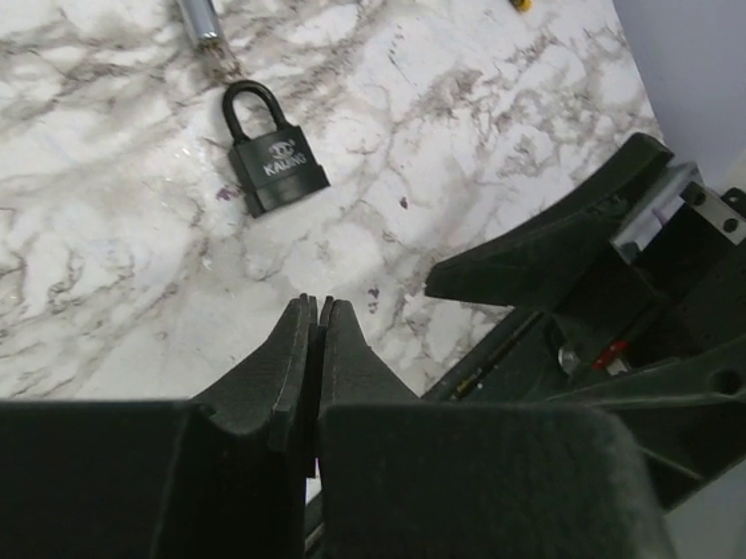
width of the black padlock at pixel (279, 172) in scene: 5.2 cm
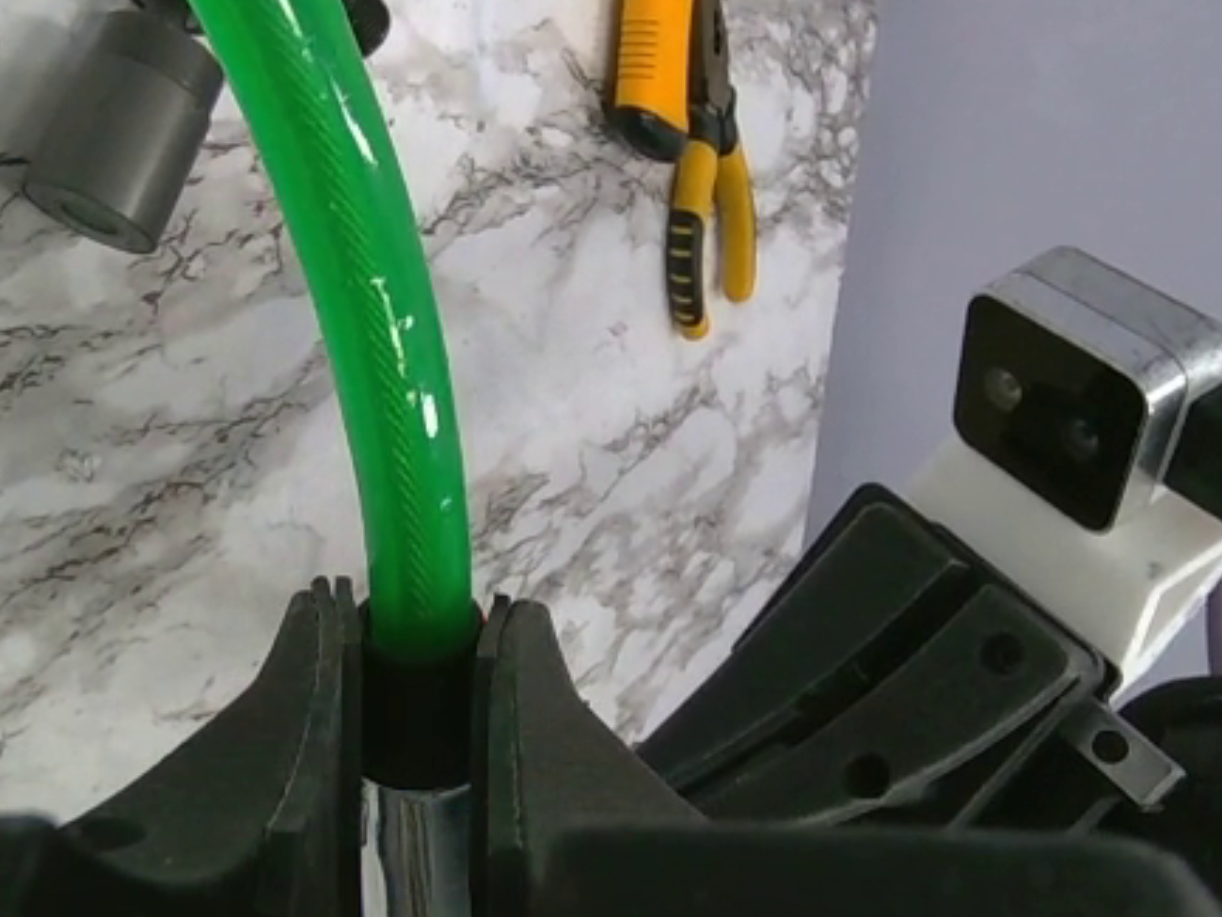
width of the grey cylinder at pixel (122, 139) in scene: 2.6 cm
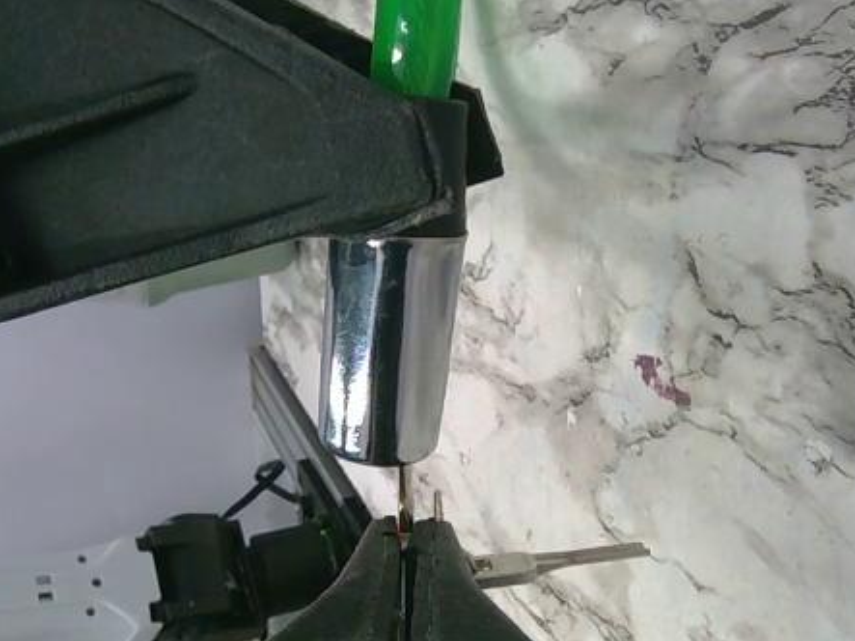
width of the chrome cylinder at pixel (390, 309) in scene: 2.0 cm
